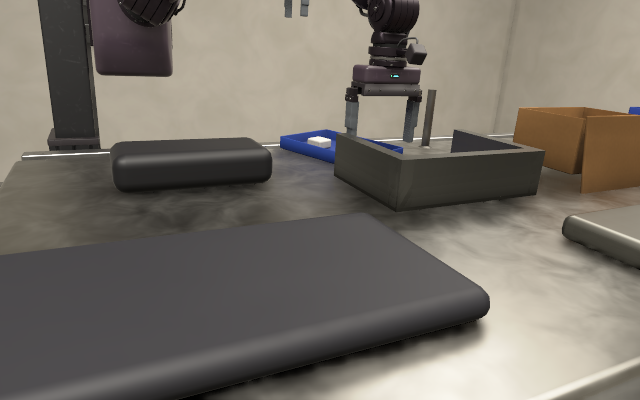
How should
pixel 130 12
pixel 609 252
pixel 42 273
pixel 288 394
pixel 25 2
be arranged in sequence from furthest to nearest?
pixel 25 2, pixel 130 12, pixel 609 252, pixel 42 273, pixel 288 394

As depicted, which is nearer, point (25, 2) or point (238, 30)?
point (25, 2)

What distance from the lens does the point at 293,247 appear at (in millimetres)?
407

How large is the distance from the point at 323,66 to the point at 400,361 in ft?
14.090

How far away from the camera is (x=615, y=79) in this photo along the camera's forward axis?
4214 mm

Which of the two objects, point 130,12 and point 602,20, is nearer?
point 130,12

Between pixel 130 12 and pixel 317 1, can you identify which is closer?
pixel 130 12

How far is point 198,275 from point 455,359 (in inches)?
7.78

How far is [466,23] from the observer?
4.922m

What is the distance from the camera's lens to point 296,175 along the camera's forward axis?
2.411 ft

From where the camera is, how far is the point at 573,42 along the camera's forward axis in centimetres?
454.9

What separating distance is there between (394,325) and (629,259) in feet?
1.011

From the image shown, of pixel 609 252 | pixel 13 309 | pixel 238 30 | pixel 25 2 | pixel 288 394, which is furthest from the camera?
pixel 238 30

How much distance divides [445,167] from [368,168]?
0.348ft

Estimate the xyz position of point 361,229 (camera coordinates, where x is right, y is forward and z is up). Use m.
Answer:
(0.042, 0.456, -0.030)

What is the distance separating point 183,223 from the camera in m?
0.519

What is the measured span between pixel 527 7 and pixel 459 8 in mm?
817

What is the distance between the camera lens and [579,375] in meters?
0.305

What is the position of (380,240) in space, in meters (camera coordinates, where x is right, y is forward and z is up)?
(0.058, 0.433, -0.039)

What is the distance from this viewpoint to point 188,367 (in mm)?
257

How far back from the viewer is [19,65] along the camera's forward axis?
3348 mm

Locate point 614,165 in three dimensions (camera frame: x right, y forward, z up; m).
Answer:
(0.484, 0.747, 0.057)

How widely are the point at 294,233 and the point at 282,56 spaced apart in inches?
156.72
